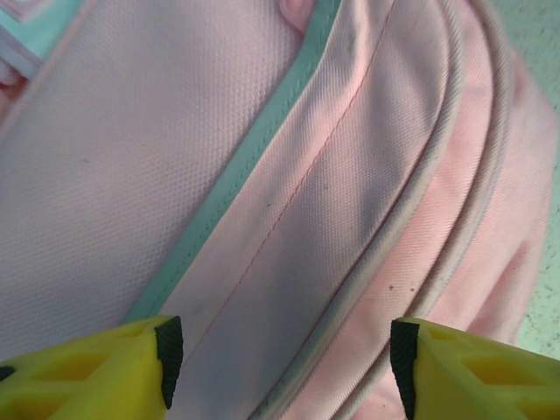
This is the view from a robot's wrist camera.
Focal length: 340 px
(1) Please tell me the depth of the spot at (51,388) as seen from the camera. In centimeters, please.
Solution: 5.9 cm
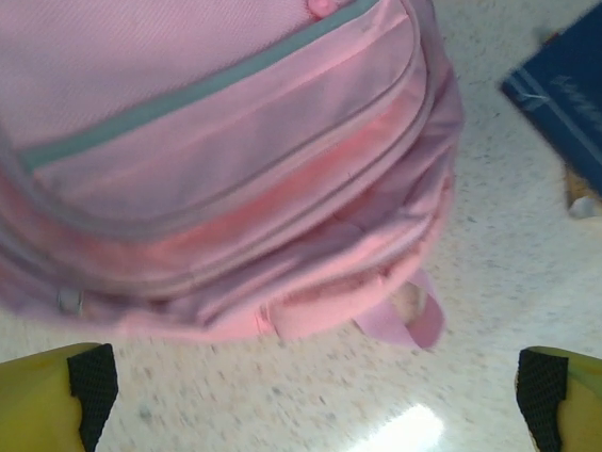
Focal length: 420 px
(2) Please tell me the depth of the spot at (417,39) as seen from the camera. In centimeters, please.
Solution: 23.5 cm
